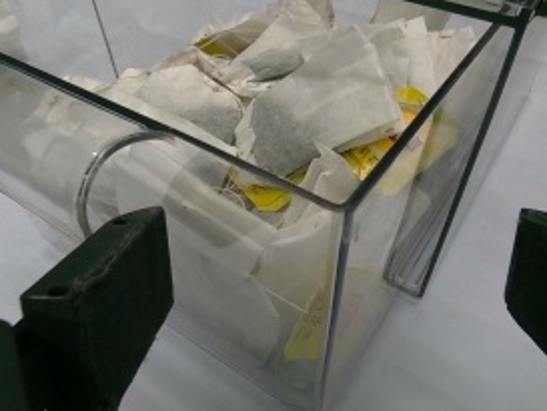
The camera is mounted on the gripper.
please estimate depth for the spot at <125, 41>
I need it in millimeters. 188 mm
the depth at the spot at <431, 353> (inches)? 6.0 in
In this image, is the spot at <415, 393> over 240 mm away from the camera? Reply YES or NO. NO
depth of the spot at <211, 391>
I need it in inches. 5.8 in
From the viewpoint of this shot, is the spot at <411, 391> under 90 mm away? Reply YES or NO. NO
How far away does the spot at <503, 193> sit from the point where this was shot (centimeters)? 20.9 cm
